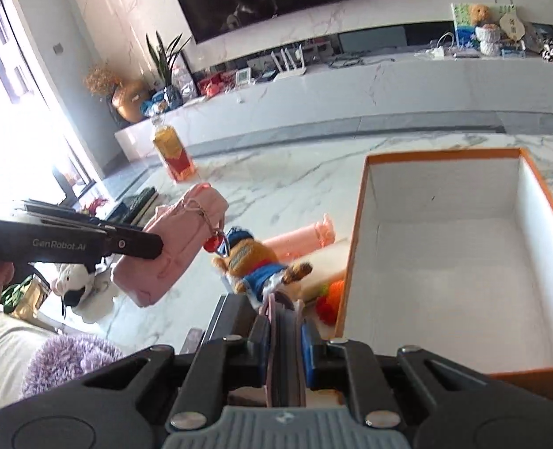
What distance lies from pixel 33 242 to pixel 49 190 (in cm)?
296.6

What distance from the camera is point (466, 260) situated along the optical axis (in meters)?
0.377

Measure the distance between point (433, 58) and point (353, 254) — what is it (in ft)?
5.529

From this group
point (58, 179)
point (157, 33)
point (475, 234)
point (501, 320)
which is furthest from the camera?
point (58, 179)

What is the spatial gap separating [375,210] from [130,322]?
42.9 cm

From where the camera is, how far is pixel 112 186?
2.449 metres

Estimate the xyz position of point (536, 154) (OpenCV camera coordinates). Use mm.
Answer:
(510, -150, 493)

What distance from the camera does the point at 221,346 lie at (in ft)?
0.284

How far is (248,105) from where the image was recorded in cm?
206.0

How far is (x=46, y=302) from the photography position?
2.125 ft

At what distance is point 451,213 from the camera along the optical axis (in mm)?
431

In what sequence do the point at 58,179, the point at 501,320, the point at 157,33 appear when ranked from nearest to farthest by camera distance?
the point at 501,320
the point at 157,33
the point at 58,179

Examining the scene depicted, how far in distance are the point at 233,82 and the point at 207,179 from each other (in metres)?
1.652

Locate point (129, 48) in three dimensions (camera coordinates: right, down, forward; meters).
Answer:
(-1.222, -1.472, 2.270)

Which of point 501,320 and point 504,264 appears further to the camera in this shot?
point 504,264

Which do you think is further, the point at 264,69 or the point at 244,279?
the point at 264,69

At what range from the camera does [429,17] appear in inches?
58.88

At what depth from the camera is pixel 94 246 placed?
0.500 ft

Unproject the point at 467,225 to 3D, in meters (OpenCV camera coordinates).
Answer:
(0.275, -0.002, 0.420)

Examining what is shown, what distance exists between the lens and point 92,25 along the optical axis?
2.179 m

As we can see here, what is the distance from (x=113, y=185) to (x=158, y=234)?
259.9 centimetres

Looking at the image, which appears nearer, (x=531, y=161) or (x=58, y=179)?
(x=531, y=161)

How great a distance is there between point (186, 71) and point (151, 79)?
0.374 metres
